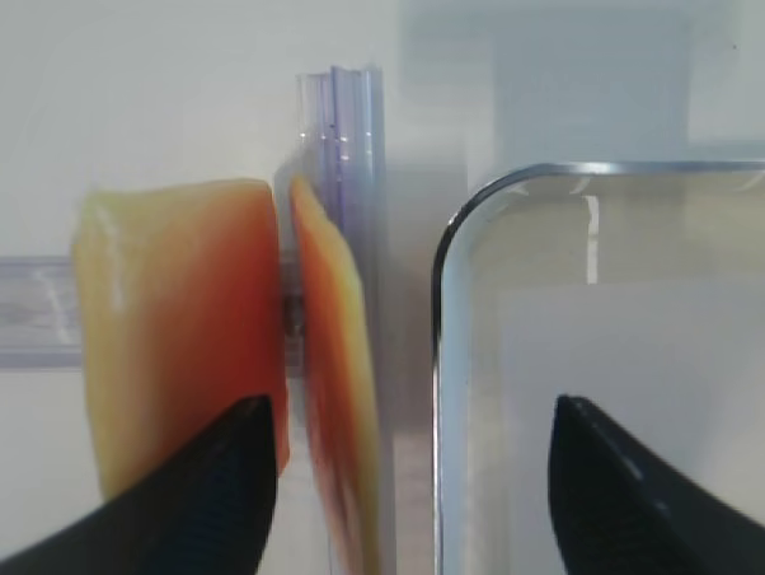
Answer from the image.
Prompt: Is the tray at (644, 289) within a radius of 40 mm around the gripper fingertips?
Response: No.

